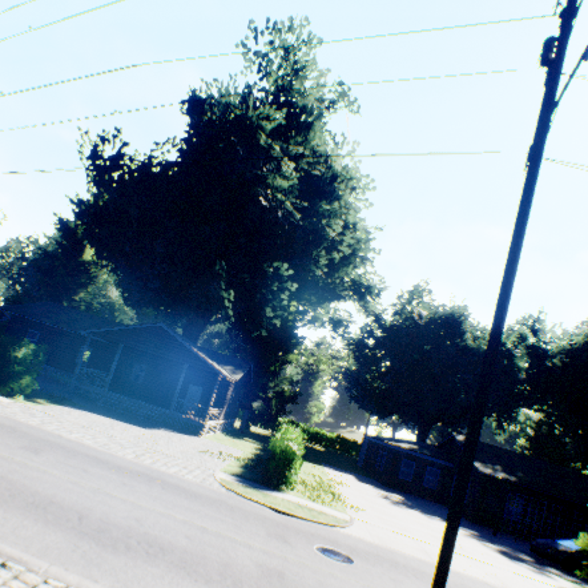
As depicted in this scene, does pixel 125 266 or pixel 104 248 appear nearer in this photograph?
pixel 125 266

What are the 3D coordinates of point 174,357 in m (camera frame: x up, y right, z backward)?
(-4.51, -8.44, -29.11)

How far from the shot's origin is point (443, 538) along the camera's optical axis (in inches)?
210

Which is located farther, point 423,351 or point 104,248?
point 423,351

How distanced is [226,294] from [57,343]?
1583 cm

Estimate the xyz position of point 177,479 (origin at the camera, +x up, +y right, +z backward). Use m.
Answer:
(-6.63, -4.16, -14.30)

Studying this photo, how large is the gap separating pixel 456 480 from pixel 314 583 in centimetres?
570

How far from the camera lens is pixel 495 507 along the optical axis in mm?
29084

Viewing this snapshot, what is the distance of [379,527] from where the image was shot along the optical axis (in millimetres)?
17386

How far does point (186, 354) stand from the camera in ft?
95.6

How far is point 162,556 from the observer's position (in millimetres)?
7854

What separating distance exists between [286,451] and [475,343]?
129 ft

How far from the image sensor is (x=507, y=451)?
34.4 m

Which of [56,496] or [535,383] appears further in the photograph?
[535,383]

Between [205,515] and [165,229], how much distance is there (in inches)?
966

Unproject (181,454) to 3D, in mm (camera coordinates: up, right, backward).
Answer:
(-7753, -5440, -19483)

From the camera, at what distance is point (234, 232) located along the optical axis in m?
34.6

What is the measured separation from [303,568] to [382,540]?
21.4 ft

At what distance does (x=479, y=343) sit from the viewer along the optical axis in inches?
1967

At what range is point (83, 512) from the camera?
869 cm

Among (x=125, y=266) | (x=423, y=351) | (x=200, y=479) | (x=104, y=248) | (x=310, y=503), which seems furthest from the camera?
(x=423, y=351)

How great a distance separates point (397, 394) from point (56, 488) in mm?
50549

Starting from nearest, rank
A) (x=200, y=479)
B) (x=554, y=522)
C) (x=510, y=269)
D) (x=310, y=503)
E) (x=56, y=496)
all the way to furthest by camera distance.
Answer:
1. (x=510, y=269)
2. (x=56, y=496)
3. (x=200, y=479)
4. (x=310, y=503)
5. (x=554, y=522)
